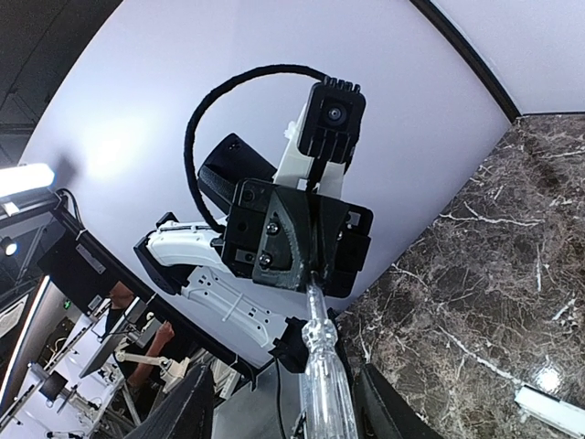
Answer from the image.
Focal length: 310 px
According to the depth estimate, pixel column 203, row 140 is 67.4cm from the camera.
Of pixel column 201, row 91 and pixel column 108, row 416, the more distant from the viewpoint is pixel column 108, row 416.
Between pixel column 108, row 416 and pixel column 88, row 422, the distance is 37.2cm.
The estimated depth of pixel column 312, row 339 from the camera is 10.4cm.
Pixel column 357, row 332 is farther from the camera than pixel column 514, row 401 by 36.5cm.
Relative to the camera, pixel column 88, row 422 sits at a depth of 216.5cm.
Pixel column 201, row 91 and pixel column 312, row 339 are 66.5cm apart.
